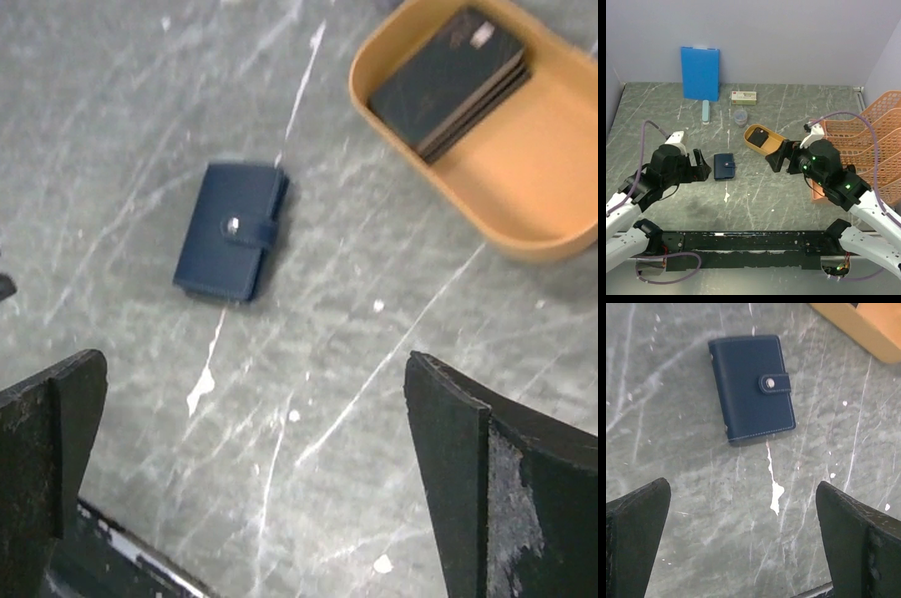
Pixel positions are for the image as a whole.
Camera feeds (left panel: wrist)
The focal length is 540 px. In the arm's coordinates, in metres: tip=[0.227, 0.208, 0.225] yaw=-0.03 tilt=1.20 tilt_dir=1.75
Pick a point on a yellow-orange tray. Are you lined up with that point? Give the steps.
Yellow-orange tray: pixel (564, 168)
Spot straight below the gripper: (433, 412)
Offset right in the image ≈ 0.089 m
Offset up in the image ≈ 0.139 m
Image right, in the arm's axes = (cos(yaw), sin(yaw)) = (cos(-0.03), sin(-0.03)) = (1.000, -0.030)
Image up, in the arm's axes = (-sin(yaw), cos(yaw)) = (0.030, 1.000)
Move = offset right · image right + offset up · image up = 0.089 · (1.000, -0.030) + 0.139 · (0.030, 1.000) = (0.093, 0.136) m
Target = tip + move = (0.227, 0.208) + (0.093, 0.136) = (0.320, 0.344) m
Length of the move = √(0.093² + 0.136²) = 0.165 m
Lined up (within 0.02 m)? 0.165 ≥ 0.02, so no
